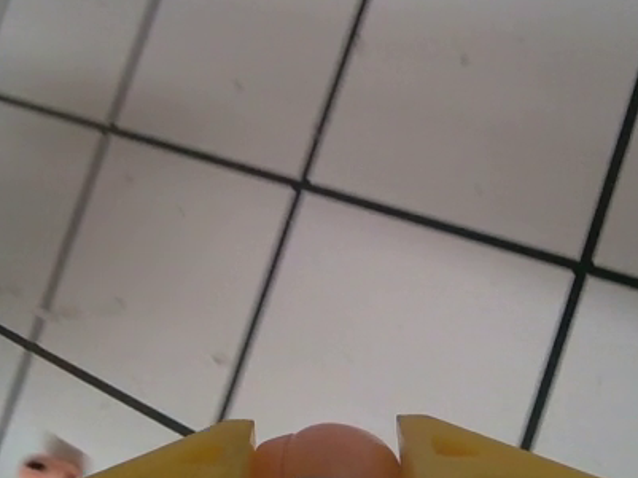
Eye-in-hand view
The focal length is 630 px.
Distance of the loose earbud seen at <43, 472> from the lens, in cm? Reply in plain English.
The loose earbud seen at <43, 472> lies at roughly 24.3 cm from the camera.
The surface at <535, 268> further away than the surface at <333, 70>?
No.
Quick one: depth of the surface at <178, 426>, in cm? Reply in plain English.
Relative to the camera, the surface at <178, 426> sits at a depth of 23.6 cm.
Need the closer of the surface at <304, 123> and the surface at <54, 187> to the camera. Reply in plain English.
In the comparison between the surface at <304, 123> and the surface at <54, 187>, the closer to the camera is the surface at <304, 123>.
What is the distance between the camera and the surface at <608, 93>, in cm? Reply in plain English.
Looking through the camera, the surface at <608, 93> is about 19.4 cm away.
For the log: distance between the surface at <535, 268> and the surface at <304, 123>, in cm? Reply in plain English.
The distance from the surface at <535, 268> to the surface at <304, 123> is 9.8 cm.
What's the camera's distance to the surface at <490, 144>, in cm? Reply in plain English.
The surface at <490, 144> appears at a camera distance of 20.6 cm.
